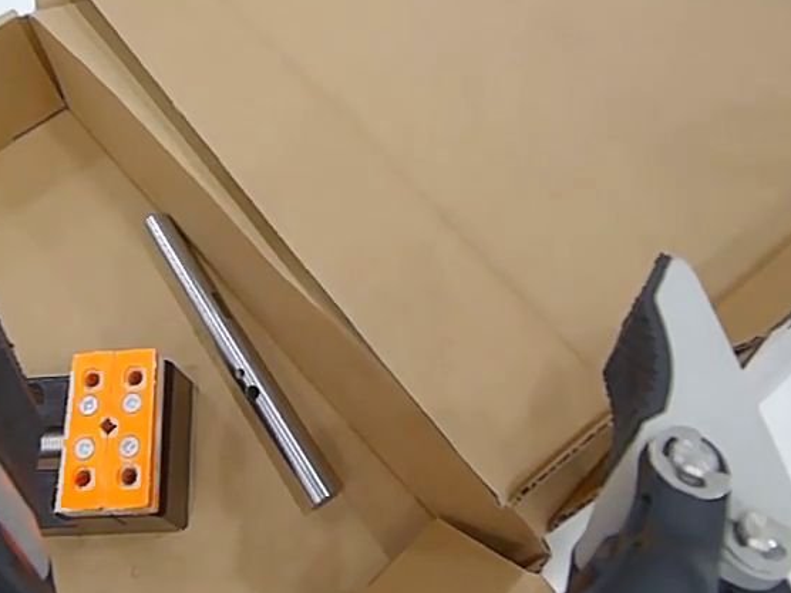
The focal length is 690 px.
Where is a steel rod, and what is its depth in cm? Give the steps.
Location: (241, 360)
Edges: (151, 213), (329, 503)
Size in pixels = √((329 − 151)² + (503 − 213)²) = 340 px
Physical size ≈ 15.3 cm
Depth = focal length × physical size / size in pixels = 690 × 15.3 / 340 = 31.1 cm
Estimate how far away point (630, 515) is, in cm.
8.2
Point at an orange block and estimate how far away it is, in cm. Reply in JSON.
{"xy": [110, 433], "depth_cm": 23.7}
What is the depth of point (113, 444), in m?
0.235
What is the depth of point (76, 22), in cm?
32.0
